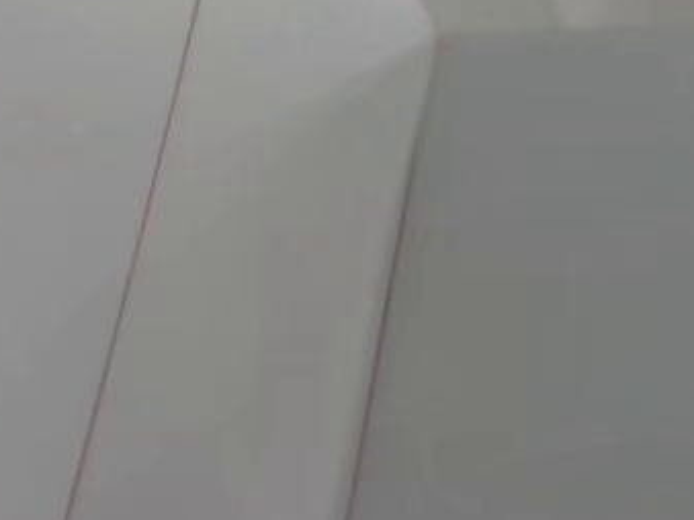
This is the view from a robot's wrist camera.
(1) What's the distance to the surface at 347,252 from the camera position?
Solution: The camera sees the surface at 347,252 at a depth of 1.018 metres.
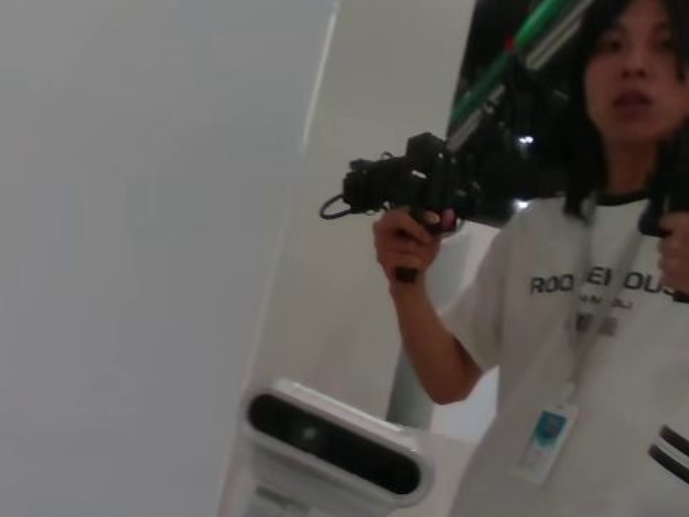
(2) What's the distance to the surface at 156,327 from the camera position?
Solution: The camera sees the surface at 156,327 at a depth of 0.818 metres.
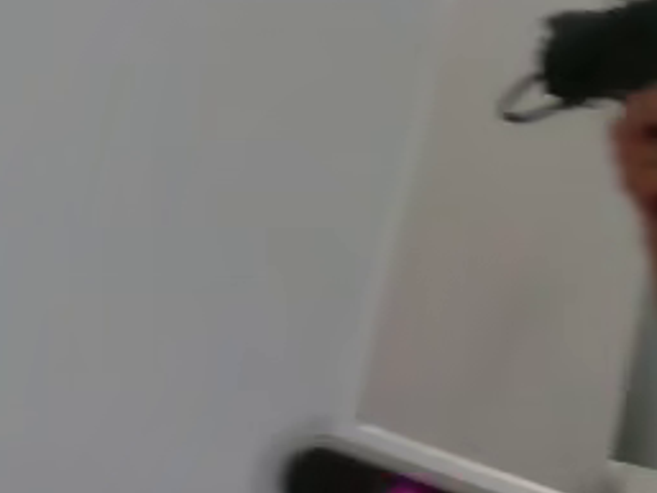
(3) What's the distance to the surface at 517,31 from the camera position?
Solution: The camera sees the surface at 517,31 at a depth of 1.860 metres.
